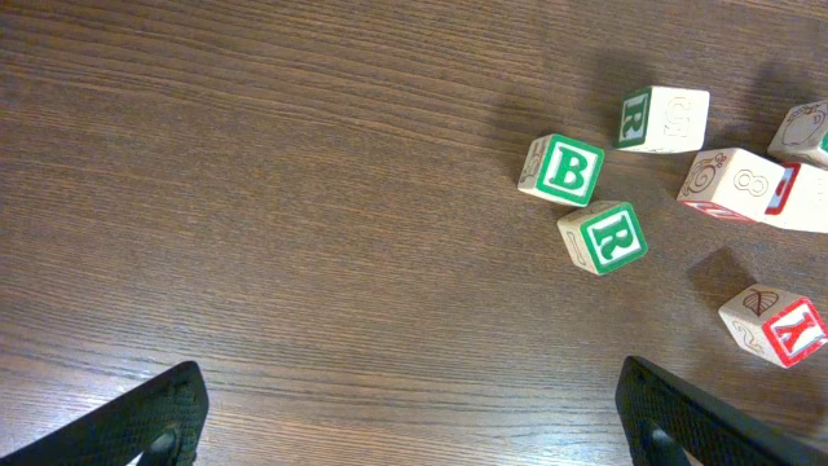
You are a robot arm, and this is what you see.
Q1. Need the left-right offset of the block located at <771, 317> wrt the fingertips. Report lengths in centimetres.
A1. right: 19.4

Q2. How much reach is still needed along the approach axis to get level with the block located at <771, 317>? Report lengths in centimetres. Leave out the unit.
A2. 11.3

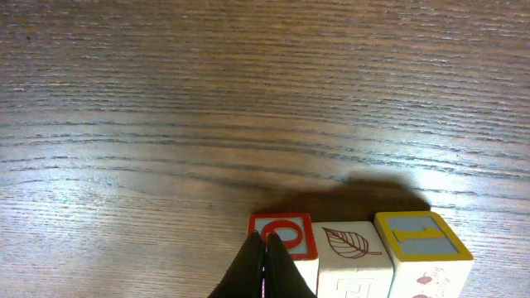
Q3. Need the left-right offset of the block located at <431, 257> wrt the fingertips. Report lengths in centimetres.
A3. right: 6.9

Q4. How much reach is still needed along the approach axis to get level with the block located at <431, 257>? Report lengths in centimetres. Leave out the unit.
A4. 0.9

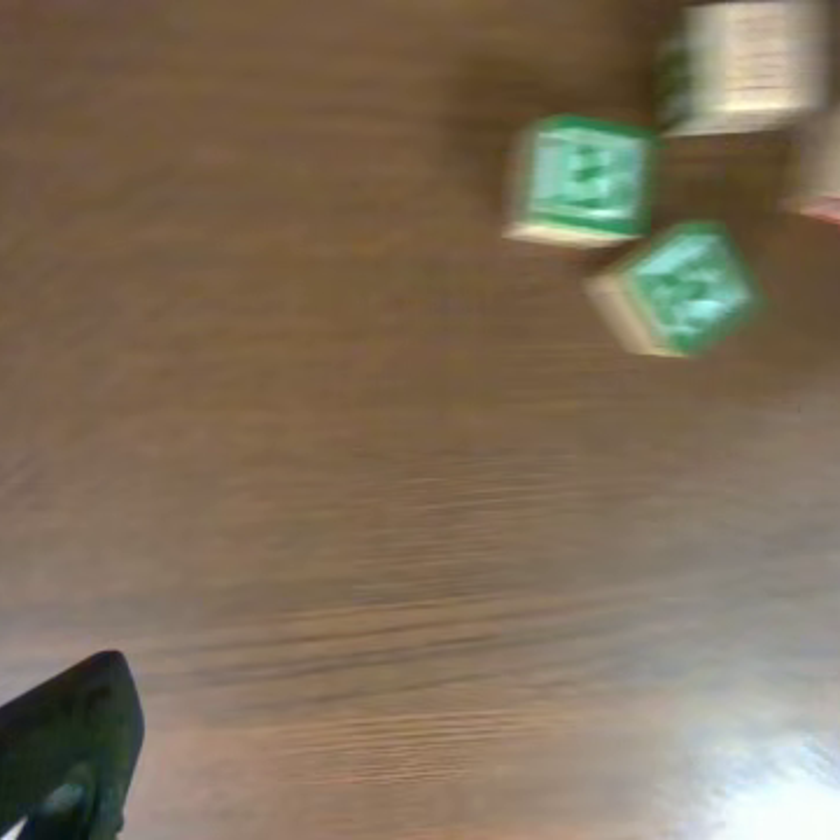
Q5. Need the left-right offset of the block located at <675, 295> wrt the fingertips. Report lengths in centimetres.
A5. right: 5.0

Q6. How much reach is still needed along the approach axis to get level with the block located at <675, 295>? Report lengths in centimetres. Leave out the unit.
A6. 14.4

